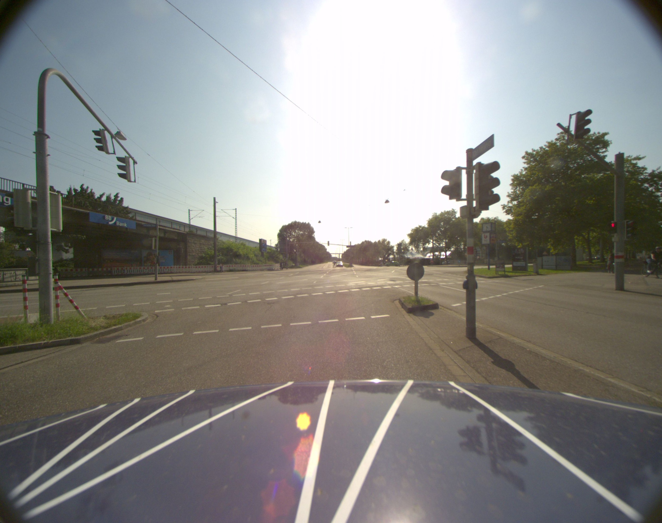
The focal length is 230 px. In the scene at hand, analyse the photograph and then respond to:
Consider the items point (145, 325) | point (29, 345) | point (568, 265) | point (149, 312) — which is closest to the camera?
point (29, 345)

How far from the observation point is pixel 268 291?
1251 cm

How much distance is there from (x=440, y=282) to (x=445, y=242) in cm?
7053

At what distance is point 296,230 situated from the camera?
63.6m

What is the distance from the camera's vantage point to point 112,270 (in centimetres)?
2911

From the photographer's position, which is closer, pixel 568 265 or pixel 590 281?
pixel 590 281

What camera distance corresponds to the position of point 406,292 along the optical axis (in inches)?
446

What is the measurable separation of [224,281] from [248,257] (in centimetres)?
2555

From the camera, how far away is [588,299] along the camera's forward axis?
9431 mm

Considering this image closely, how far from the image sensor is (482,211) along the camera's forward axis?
406cm

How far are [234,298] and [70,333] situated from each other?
5556 millimetres

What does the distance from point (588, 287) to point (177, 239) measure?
43.8m

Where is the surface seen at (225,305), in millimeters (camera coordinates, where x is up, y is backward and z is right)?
(-1578, -8971, -4120)

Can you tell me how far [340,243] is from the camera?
2193 inches

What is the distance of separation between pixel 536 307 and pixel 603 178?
31.9 m

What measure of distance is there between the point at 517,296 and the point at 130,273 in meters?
40.0

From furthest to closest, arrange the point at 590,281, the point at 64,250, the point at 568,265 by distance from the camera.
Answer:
the point at 64,250 > the point at 568,265 > the point at 590,281

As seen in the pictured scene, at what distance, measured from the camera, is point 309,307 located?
27.5 ft

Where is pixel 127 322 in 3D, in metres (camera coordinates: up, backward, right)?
(-1.56, -6.26, -5.50)

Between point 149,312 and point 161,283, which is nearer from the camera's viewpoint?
point 149,312

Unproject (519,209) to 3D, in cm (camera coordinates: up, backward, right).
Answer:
(719, -3043, 2449)

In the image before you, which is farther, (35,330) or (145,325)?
(145,325)

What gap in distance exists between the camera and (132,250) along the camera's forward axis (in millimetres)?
31514
